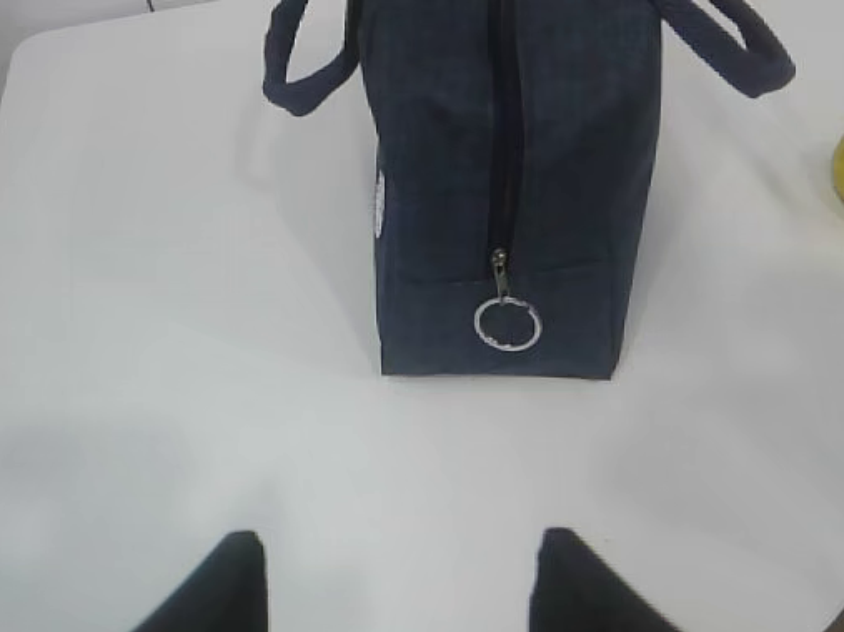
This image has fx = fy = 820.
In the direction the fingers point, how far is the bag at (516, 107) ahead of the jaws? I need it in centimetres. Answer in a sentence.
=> For the fingertips to be even with the bag at (516, 107), the arm must advance 20.7 centimetres.
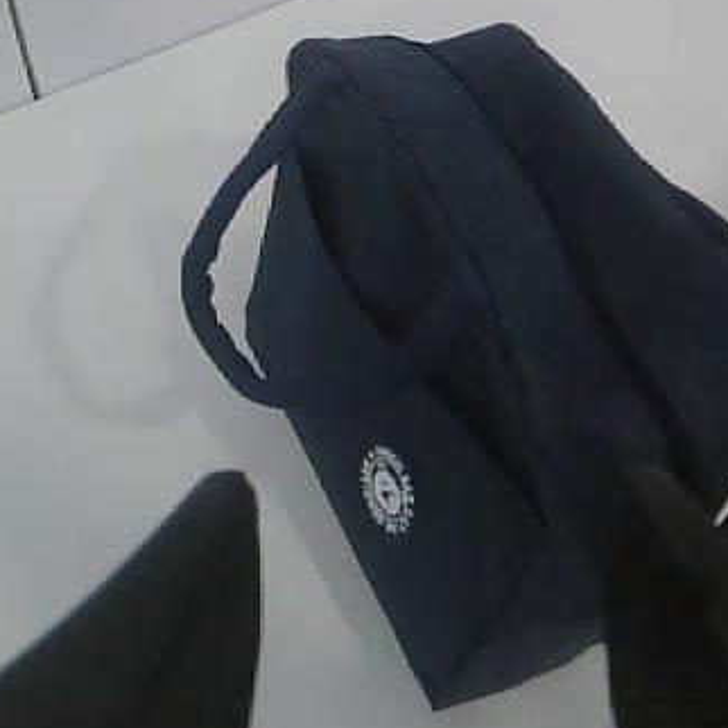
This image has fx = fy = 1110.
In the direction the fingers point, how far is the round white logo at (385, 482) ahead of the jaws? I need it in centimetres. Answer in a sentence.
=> For the fingertips to be even with the round white logo at (385, 482), the arm must advance 25.8 centimetres.
